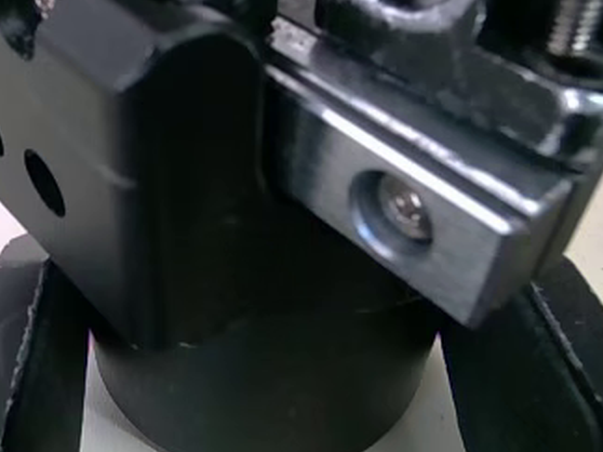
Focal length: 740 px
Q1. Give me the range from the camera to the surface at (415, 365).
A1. 8.9 centimetres

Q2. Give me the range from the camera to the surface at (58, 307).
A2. 7.1 centimetres

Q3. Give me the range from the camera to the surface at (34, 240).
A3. 7.6 centimetres

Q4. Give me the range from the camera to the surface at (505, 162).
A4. 6.0 centimetres

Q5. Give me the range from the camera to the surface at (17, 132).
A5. 6.1 centimetres

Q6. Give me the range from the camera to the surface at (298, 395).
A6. 8.3 centimetres

